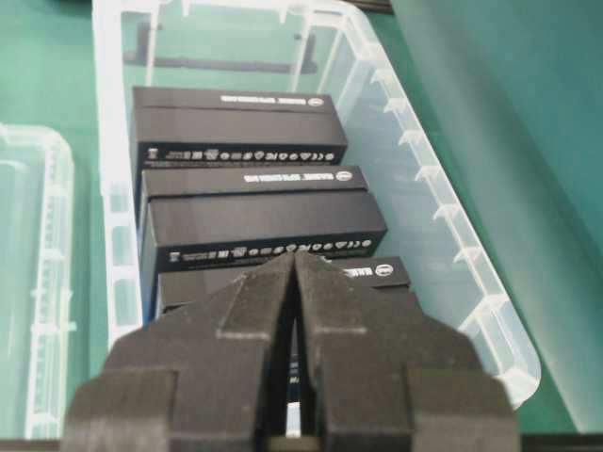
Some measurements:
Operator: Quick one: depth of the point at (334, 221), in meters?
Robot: The point at (334, 221) sits about 0.37 m away.
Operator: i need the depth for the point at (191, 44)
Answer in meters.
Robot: Estimated at 0.44 m.
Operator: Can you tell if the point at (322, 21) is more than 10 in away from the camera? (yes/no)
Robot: Yes.
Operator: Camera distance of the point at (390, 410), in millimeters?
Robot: Around 75 mm.
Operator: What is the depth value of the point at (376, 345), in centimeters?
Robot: Maybe 9 cm.
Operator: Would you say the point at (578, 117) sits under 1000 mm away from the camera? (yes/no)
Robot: Yes.
